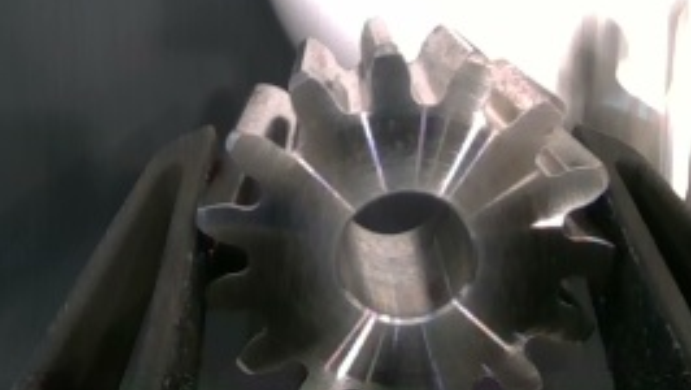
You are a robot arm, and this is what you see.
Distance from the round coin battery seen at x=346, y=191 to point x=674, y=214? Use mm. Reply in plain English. I don't see any round coin battery in this image.
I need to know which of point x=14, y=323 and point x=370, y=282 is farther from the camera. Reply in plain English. Depth comparison of point x=14, y=323 and point x=370, y=282: the farther is point x=14, y=323.
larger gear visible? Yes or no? Yes.
